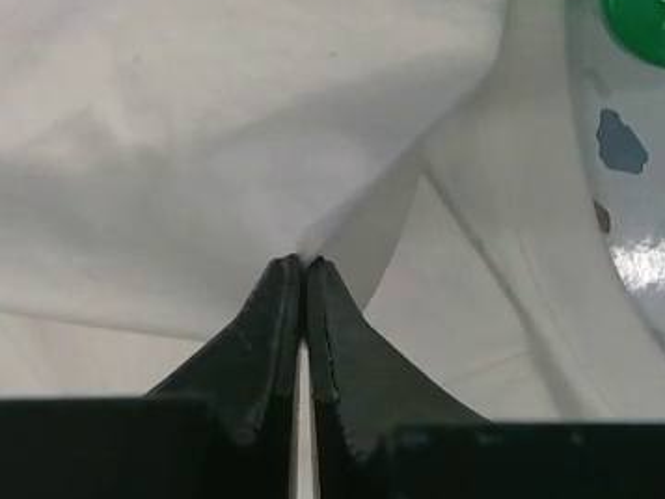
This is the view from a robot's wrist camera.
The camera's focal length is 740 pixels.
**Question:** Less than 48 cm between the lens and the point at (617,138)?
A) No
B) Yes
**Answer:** B) Yes

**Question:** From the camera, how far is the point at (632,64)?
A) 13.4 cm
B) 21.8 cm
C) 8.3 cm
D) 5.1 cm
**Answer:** B) 21.8 cm

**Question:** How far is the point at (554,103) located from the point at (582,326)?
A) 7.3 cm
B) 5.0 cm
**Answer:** A) 7.3 cm

